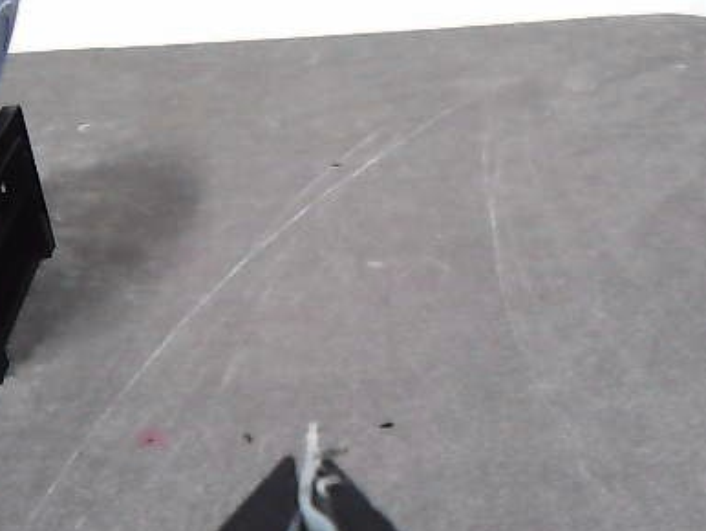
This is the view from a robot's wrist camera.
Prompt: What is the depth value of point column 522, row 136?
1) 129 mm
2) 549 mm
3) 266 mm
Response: 2

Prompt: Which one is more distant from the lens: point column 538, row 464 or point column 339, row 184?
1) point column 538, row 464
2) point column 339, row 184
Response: 2

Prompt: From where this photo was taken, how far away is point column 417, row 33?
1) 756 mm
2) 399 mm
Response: 1

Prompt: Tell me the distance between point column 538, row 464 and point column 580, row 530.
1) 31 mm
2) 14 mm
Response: 1

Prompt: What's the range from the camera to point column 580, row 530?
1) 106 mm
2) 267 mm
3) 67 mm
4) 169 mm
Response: 2

